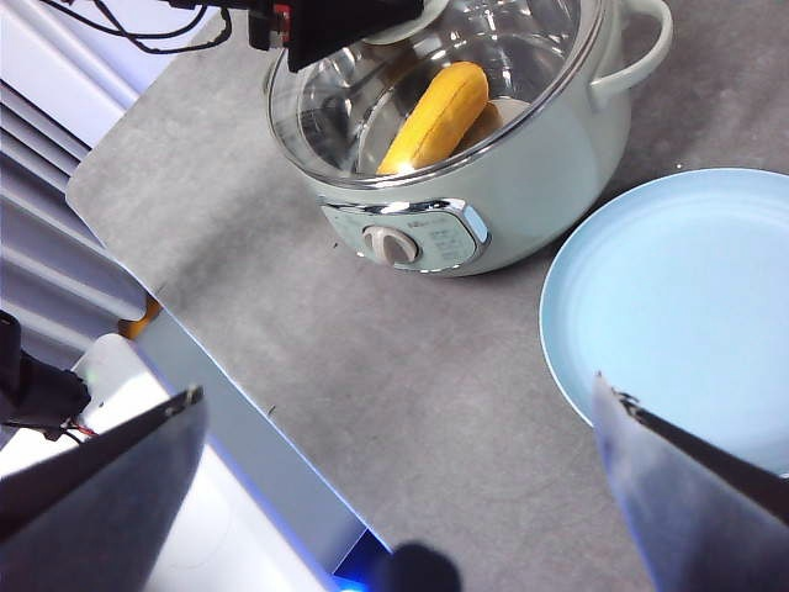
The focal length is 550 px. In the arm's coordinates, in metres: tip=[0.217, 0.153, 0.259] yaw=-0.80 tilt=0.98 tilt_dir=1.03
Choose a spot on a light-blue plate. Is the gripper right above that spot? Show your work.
Light-blue plate: pixel (667, 289)
Where the gripper would land: (554, 549)
Offset right in the image ≈ 0.096 m
Offset up in the image ≈ 0.151 m
Image right, in the arm's axes = (cos(yaw), sin(yaw)) = (cos(-0.80), sin(-0.80)) = (0.697, -0.717)
Image up, in the arm's axes = (-sin(yaw), cos(yaw)) = (0.717, 0.697)
Move = offset right × image right + offset up × image up = 0.096 × (0.697, -0.717) + 0.151 × (0.717, 0.697) = (0.175, 0.036) m
Goal = tip + move = (0.217, 0.153) + (0.175, 0.036) = (0.392, 0.189) m
Length of the move = √(0.175² + 0.036²) = 0.179 m
Lined up (within 0.02 m)? 0.179 ≥ 0.02, so no
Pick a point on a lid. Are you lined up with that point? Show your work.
Lid: pixel (338, 111)
Where the gripper would land: (554, 549)
Offset right in the image ≈ -0.112 m
Offset up in the image ≈ 0.311 m
Image right, in the arm's axes = (cos(yaw), sin(yaw)) = (cos(-0.80), sin(-0.80)) = (0.697, -0.717)
Image up, in the arm's axes = (-sin(yaw), cos(yaw)) = (0.717, 0.697)
Move = offset right × image right + offset up × image up = -0.112 × (0.697, -0.717) + 0.311 × (0.717, 0.697) = (0.145, 0.297) m
Goal = tip + move = (0.217, 0.153) + (0.145, 0.297) = (0.362, 0.450) m
Length of the move = √(0.145² + 0.297²) = 0.331 m
Lined up (within 0.02 m)? 0.331 ≥ 0.02, so no
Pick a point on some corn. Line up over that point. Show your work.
Corn: pixel (453, 101)
Where the gripper would land: (554, 549)
Offset right in the image ≈ -0.020 m
Offset up in the image ≈ 0.290 m
Image right, in the arm's axes = (cos(yaw), sin(yaw)) = (cos(-0.80), sin(-0.80)) = (0.697, -0.717)
Image up, in the arm's axes = (-sin(yaw), cos(yaw)) = (0.717, 0.697)
Move = offset right × image right + offset up × image up = -0.020 × (0.697, -0.717) + 0.290 × (0.717, 0.697) = (0.194, 0.216) m
Goal = tip + move = (0.217, 0.153) + (0.194, 0.216) = (0.411, 0.369) m
Length of the move = √(0.194² + 0.216²) = 0.290 m
Lined up to begin with (within 0.02 m)? 0.290 ≥ 0.02, so no
